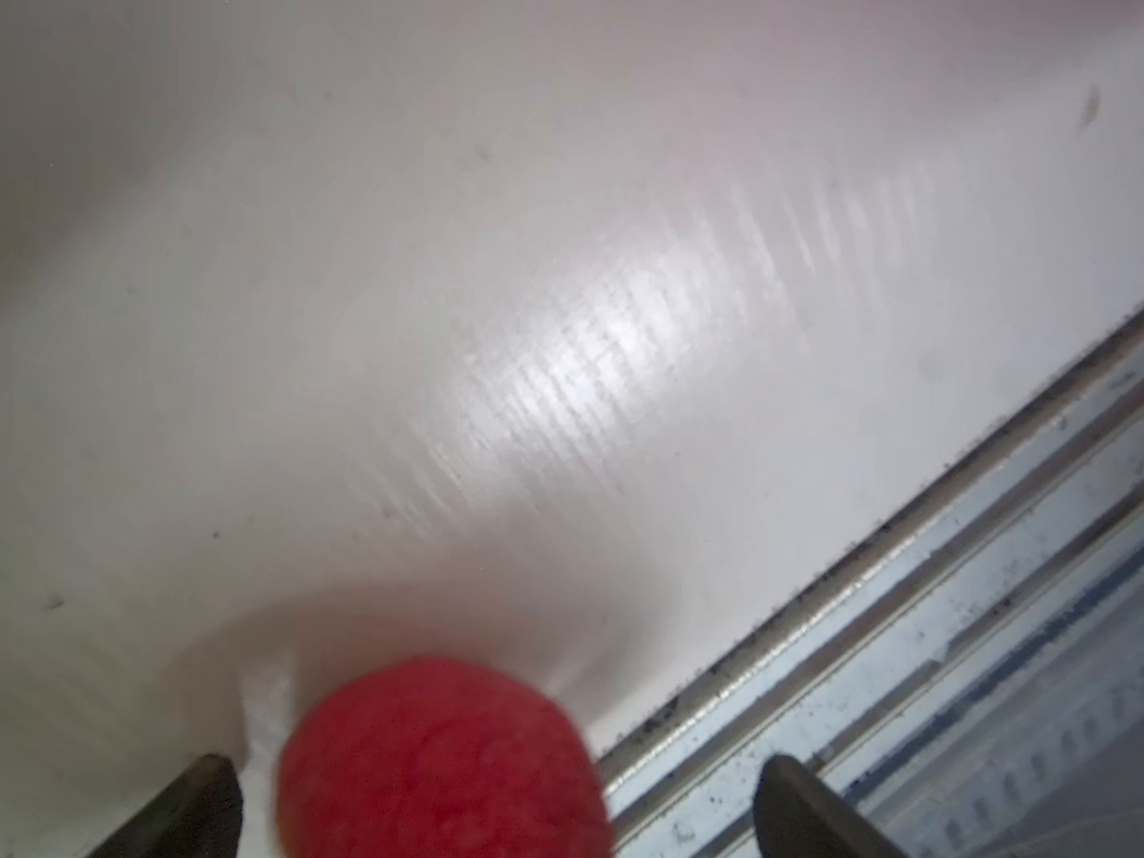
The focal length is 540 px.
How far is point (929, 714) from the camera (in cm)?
14.7
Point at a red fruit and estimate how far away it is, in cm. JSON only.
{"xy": [445, 831], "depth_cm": 7.3}
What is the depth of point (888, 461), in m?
0.118
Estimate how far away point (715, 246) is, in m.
0.093
